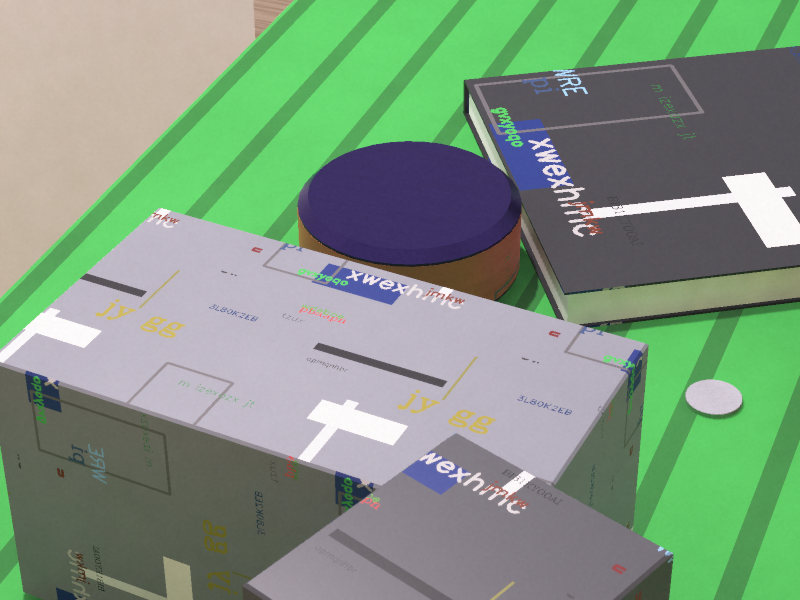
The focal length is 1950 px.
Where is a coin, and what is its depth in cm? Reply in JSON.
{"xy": [713, 398], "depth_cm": 68.7}
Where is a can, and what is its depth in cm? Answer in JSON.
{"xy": [417, 215], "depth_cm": 72.4}
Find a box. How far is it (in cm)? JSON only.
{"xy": [276, 407], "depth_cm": 53.9}
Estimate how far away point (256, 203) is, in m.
0.797
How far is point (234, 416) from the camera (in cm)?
53.6
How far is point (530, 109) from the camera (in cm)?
82.5
